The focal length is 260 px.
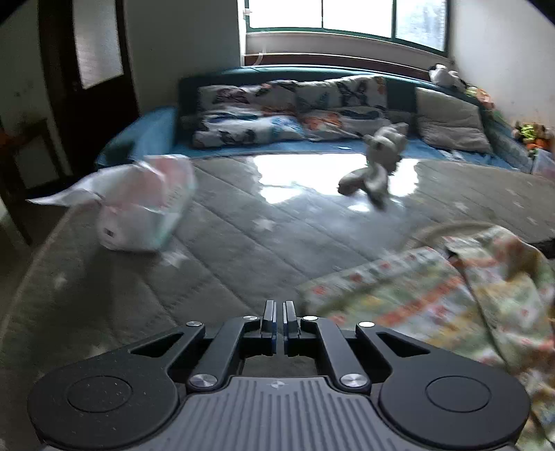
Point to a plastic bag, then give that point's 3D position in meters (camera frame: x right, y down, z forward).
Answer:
(142, 205), at (-0.134, -0.038, 0.226)

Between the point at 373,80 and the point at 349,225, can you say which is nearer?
the point at 349,225

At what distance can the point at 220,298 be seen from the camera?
20.5 cm

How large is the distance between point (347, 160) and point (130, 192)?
0.31 metres

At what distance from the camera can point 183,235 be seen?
26.3 centimetres

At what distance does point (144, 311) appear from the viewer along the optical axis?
0.19 metres

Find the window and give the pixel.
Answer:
(347,15)

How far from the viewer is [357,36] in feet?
5.24

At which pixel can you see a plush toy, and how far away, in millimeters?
[376, 166], 326 millimeters

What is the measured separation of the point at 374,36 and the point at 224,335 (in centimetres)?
267.0

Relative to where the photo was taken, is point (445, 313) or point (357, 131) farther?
point (357, 131)

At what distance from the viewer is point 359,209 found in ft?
0.95

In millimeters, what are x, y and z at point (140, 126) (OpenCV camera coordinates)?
(-684, -583, 1046)

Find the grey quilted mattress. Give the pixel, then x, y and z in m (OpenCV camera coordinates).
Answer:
(242,250), at (-0.035, 0.006, 0.246)

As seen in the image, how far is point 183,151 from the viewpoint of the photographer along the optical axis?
1210 millimetres

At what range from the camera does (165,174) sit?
0.849 feet

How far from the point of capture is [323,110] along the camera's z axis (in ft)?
4.36

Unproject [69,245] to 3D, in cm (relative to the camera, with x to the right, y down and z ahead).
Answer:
(-27.7, 0.2, 25.7)

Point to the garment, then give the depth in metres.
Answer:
[433, 301], 0.188 metres

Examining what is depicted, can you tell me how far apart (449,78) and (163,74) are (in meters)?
2.02

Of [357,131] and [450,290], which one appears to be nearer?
[450,290]

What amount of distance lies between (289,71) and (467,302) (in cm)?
156.3
